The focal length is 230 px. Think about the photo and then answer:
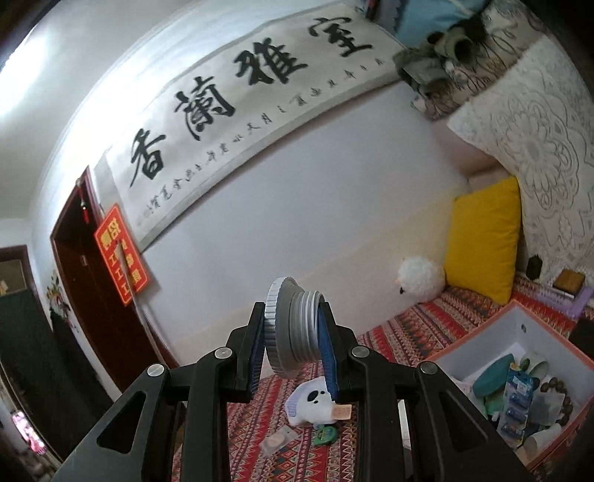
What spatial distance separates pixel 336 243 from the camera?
856 millimetres

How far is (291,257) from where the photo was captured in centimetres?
88.7

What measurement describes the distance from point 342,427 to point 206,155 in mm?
1091

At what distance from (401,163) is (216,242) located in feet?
2.72

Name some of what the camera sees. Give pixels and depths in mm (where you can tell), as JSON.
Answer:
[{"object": "threaded metal lid", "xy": [291, 326], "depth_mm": 111}, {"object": "half-filled box", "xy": [483, 334]}]

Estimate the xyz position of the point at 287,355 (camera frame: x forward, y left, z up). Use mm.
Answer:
(106, 2, -52)

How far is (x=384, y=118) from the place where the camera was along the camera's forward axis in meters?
0.78

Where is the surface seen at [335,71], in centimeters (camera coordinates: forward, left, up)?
(78.6, -19.7, 80.7)

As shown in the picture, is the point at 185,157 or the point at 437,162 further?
the point at 185,157

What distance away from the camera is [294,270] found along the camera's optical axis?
890 mm

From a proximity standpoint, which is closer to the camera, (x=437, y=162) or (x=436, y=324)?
(x=436, y=324)

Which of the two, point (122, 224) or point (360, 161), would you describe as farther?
point (122, 224)

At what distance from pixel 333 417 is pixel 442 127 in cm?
99.8

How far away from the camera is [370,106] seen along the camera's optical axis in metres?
0.78

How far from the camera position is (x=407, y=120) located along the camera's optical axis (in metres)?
0.77

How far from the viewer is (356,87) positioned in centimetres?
78.4

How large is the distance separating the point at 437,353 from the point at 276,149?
0.86m

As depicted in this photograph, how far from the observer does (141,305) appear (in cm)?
101.7
